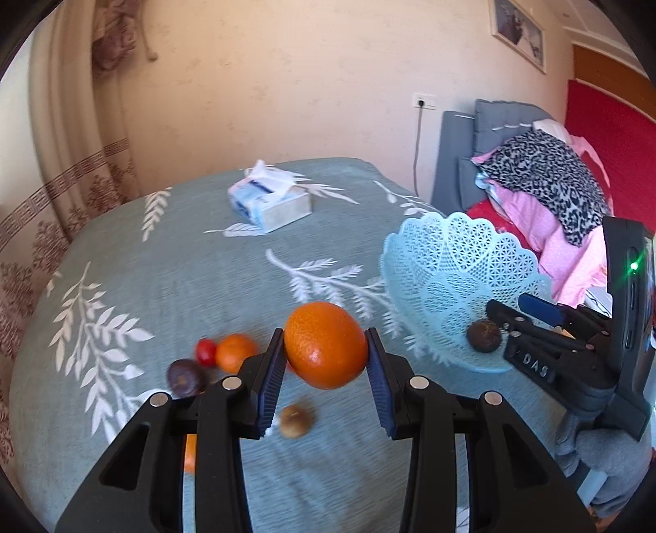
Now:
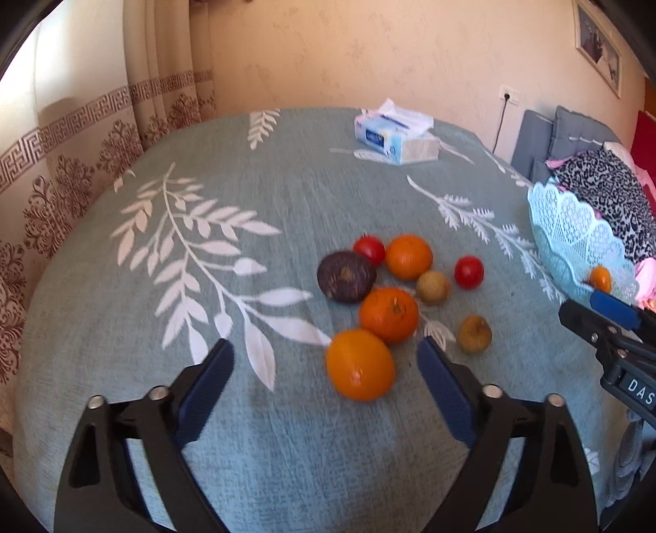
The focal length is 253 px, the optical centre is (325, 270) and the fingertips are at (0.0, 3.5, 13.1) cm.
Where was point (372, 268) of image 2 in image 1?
[200, 373]
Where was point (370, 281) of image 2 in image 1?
[202, 383]
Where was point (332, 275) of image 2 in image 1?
[174, 381]
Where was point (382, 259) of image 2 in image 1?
[215, 359]
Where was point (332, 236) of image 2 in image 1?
[188, 336]
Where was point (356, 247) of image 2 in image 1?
[196, 350]
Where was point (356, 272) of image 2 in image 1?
[189, 377]
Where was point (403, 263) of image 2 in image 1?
[227, 362]
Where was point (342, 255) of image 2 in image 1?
[179, 364]
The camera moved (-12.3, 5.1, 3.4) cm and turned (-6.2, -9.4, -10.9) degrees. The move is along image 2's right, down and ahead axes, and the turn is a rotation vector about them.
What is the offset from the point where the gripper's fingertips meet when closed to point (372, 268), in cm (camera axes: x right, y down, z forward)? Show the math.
In image 1: (200, 373)
Lens distortion: too large to triangulate
Depth by eye ≈ 17.9 cm
Right of the camera = (x − centre x) × depth ÷ focal length = (372 − 325) × 17.9 ÷ 253 = 3.3 cm
Down from the camera = (y − centre y) × depth ÷ focal length = (268 − 270) × 17.9 ÷ 253 = -0.1 cm
From the fingertips = (right, down, depth) − fingertips = (3.3, -0.1, 17.9) − (0.0, 3.5, 13.1) = (3.3, -3.6, 4.8) cm
Between the fingers? no
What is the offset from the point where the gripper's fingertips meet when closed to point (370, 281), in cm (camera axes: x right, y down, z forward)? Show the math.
In image 1: (202, 383)
Lens distortion: too large to triangulate
Depth by eye ≈ 17.5 cm
Right of the camera = (x − centre x) × depth ÷ focal length = (370 − 325) × 17.5 ÷ 253 = 3.1 cm
Down from the camera = (y − centre y) × depth ÷ focal length = (281 − 270) × 17.5 ÷ 253 = 0.8 cm
From the fingertips = (right, down, depth) − fingertips = (3.1, 0.8, 17.5) − (0.0, 3.5, 13.1) = (3.1, -2.7, 4.4) cm
Between the fingers? no
